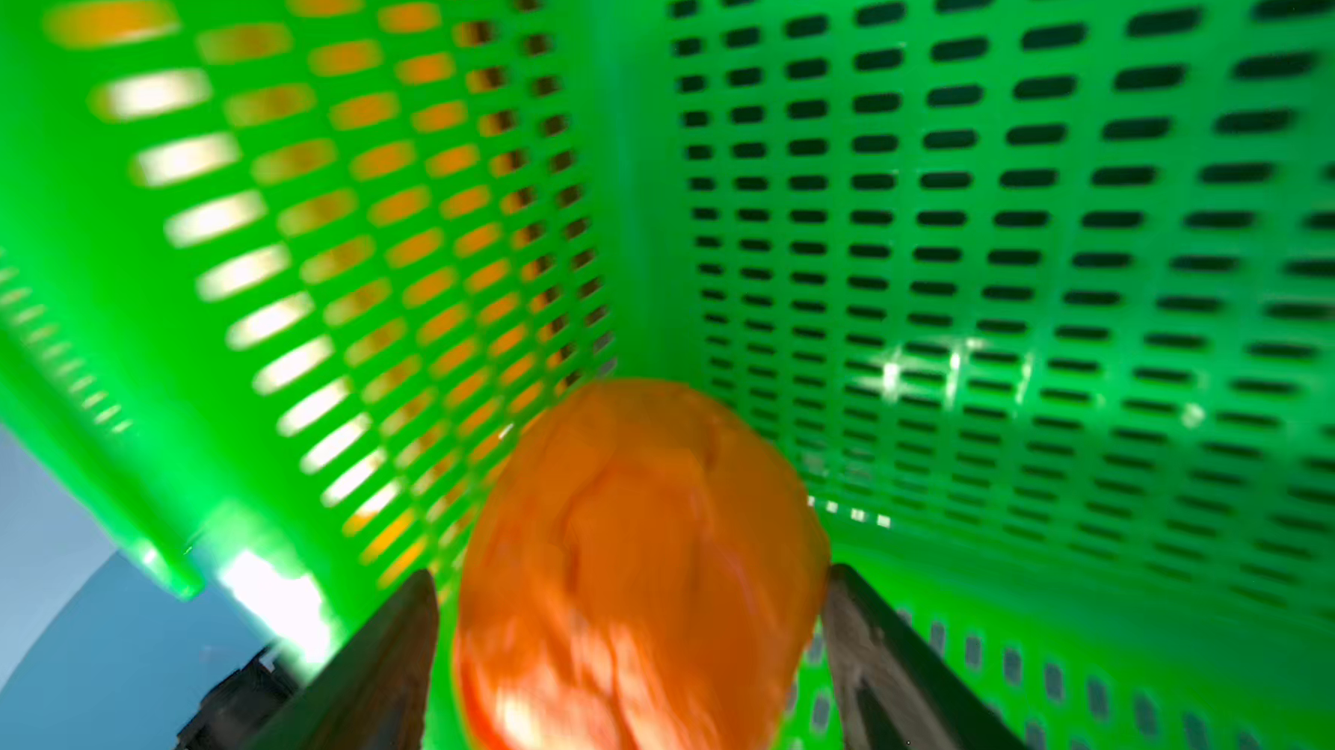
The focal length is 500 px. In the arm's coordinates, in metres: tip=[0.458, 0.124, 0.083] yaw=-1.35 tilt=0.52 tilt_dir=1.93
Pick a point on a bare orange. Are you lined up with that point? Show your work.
Bare orange: pixel (637, 556)
Spot straight below the gripper: (621, 606)
Error right in the picture ≈ 0.001 m
Error up in the picture ≈ 0.011 m
Picture right, in the arm's axes = (cos(yaw), sin(yaw)) = (cos(-1.35), sin(-1.35)) = (0.219, -0.976)
Picture up, in the arm's axes = (-sin(yaw), cos(yaw)) = (0.976, 0.219)
Move = error right · picture right + error up · picture up = 0.001 · (0.219, -0.976) + 0.011 · (0.976, 0.219) = (0.011, 0.001) m
Goal = tip + move = (0.458, 0.124) + (0.011, 0.001) = (0.469, 0.125) m
Distance to move = √(0.011² + 0.001²) = 0.011 m
Lined up (within 0.02 m)? 0.011 < 0.02, so yes
